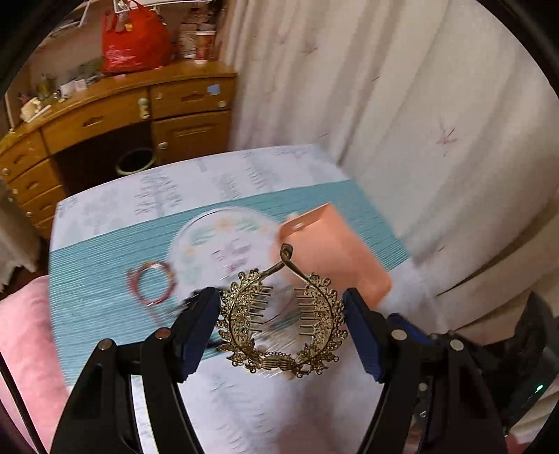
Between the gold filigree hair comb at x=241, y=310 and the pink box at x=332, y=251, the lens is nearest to the gold filigree hair comb.
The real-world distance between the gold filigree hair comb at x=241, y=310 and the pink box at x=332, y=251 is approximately 277 mm.
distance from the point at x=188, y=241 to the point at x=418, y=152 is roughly 427 mm
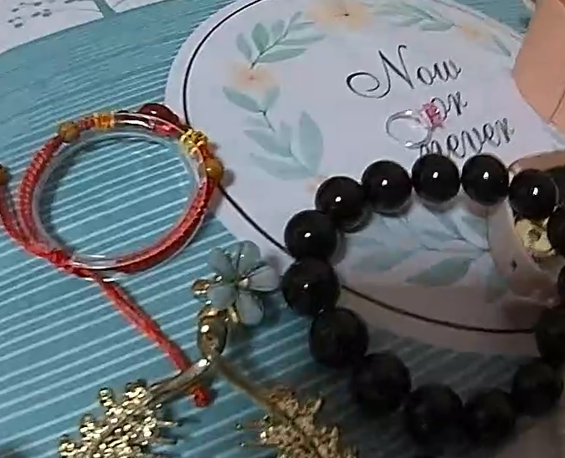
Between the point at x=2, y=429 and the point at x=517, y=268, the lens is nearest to the point at x=2, y=429.
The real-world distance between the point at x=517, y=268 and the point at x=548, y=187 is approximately 25 mm.
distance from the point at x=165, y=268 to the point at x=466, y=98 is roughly 143 mm
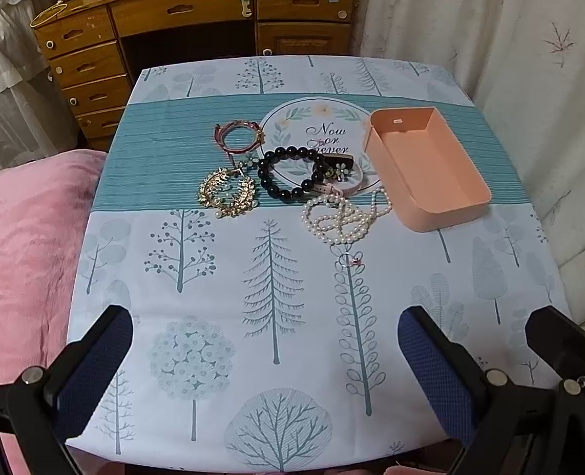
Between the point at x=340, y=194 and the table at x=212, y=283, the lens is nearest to the table at x=212, y=283.
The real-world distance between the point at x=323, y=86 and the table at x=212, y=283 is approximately 384 mm.
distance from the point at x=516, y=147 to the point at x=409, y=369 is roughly 415 mm
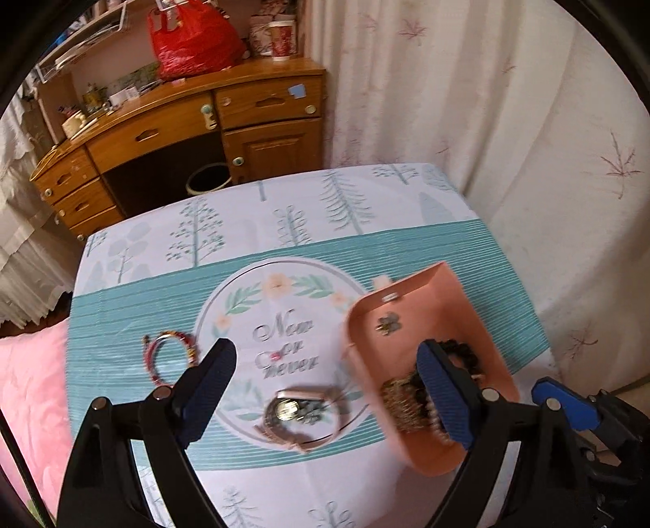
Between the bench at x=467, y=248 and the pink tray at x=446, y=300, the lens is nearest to the pink tray.
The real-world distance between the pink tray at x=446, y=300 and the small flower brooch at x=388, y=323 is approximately 71 mm.
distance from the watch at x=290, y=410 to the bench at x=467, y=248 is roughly 302 mm
